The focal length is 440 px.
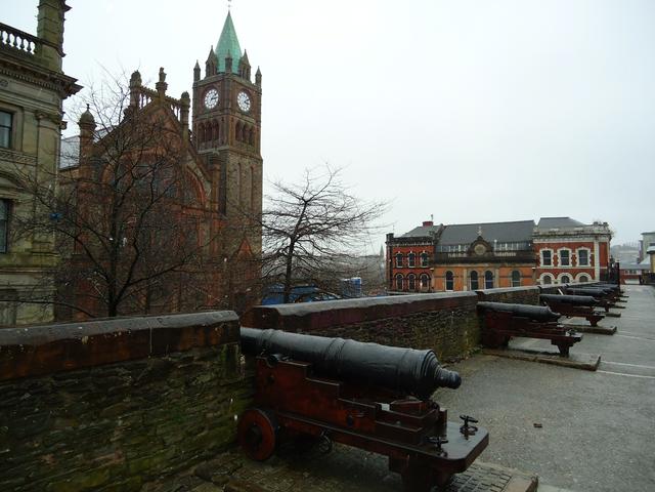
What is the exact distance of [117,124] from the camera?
359 inches

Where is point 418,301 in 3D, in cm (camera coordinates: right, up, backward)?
(157, -96, -756)

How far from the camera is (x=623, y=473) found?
3842 mm

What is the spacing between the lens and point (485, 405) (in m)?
5.73

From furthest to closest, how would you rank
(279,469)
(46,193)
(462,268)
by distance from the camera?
(462,268)
(46,193)
(279,469)

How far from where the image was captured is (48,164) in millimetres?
16422

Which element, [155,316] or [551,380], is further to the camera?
[551,380]

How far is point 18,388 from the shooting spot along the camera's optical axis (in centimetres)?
276

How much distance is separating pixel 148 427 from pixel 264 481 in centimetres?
101

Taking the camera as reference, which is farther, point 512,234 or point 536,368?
point 512,234

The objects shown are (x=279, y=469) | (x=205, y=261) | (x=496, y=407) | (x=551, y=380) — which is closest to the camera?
(x=279, y=469)

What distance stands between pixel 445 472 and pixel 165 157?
8.77 m

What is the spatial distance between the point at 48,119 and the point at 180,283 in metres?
11.0

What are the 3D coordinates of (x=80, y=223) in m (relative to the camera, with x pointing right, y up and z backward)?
(-4.77, 0.42, -8.44)

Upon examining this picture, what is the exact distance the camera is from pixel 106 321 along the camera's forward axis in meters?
3.37

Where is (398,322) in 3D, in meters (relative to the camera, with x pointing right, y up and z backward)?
(1.13, -1.22, -6.98)

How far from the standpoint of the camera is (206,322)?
13.0 ft

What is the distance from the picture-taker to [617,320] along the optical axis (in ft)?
53.7

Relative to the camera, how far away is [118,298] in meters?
8.14

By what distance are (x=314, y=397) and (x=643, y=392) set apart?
5.65 meters

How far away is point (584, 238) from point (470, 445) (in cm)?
5432

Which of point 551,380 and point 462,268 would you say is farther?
point 462,268

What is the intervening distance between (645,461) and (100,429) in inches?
186
